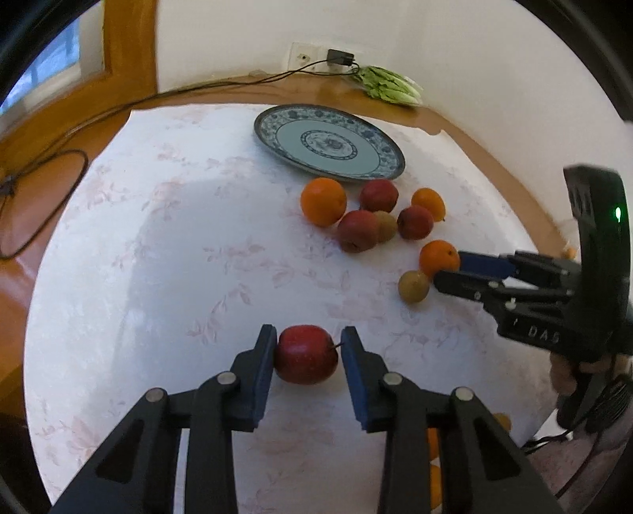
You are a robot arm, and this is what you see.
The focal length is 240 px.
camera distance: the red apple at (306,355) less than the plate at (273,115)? yes
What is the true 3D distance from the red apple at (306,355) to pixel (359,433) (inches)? 2.4
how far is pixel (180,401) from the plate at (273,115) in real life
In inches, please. 11.7
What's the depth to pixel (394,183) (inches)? 9.7
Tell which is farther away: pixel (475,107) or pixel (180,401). pixel (475,107)
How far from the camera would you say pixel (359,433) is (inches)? 4.3
